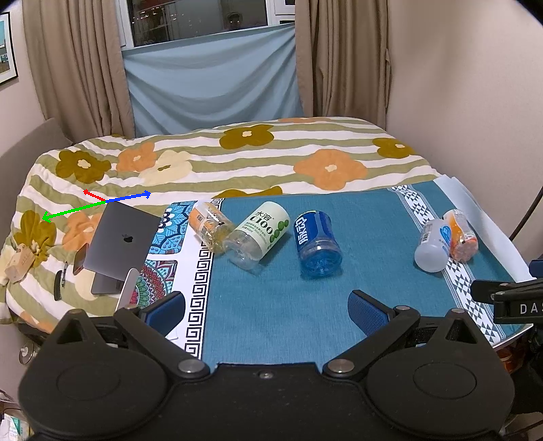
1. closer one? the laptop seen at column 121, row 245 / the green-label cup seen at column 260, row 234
green-label cup
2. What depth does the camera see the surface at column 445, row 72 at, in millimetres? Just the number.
744
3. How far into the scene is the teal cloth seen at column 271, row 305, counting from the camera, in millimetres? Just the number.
351
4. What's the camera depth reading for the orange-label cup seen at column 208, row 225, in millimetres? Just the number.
399
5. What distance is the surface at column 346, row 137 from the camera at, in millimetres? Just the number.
1122
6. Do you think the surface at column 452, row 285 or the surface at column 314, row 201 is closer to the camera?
surface at column 452, row 285
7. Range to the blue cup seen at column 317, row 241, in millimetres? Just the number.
348
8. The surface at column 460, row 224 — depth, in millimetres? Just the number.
356
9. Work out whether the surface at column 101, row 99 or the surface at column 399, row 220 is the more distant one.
surface at column 101, row 99
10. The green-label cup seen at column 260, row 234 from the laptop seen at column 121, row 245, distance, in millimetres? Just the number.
484
